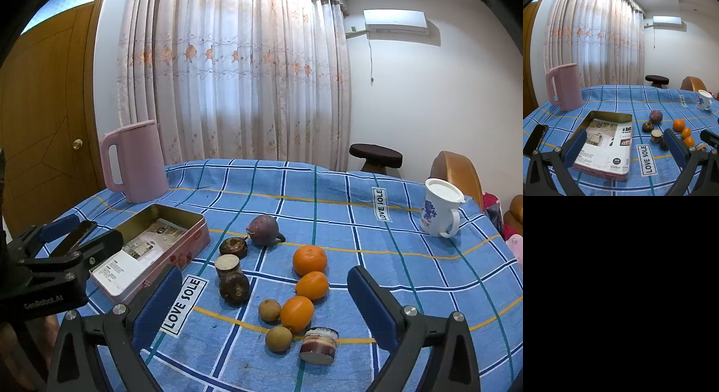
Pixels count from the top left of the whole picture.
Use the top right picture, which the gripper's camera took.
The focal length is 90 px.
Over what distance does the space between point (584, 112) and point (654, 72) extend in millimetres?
2535

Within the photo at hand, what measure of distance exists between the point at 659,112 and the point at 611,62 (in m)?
1.318

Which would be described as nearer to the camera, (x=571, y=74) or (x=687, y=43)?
(x=571, y=74)

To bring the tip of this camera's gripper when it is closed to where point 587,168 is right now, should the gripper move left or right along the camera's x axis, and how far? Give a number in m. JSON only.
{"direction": "left", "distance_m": 0.070}

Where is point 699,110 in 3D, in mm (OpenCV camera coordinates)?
(446, 67, 377)

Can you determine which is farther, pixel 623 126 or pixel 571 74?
pixel 571 74

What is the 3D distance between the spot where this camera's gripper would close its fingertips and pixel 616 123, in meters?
0.191

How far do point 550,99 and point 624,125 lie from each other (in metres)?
0.323

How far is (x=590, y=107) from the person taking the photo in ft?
1.372

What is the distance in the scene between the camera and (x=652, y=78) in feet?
6.727

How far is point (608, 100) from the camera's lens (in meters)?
0.471

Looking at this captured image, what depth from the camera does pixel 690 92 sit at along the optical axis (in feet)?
1.594

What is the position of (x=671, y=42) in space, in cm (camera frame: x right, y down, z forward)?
(137.7, -154.9, 192.1)

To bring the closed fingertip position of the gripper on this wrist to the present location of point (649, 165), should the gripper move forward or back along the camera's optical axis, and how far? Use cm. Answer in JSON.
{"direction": "forward", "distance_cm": 3.6}

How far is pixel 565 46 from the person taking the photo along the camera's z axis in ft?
2.485

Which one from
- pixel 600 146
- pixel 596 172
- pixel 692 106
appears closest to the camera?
pixel 596 172

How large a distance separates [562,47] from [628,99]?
0.919 m

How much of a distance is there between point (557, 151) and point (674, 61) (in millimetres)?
2761

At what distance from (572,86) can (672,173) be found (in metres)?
0.475

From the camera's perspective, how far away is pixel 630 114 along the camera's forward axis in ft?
0.956

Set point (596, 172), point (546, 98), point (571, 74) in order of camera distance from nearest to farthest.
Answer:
point (596, 172)
point (571, 74)
point (546, 98)

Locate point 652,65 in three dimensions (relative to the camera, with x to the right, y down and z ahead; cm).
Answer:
(91.2, -96.6, 244.4)

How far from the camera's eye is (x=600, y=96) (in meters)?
0.495

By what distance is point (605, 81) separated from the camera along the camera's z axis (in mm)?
1494

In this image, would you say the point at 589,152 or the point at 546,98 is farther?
the point at 546,98

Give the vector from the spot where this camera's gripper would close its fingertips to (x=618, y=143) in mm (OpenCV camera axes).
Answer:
(-13, 84, 104)

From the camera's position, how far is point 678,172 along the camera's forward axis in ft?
0.414
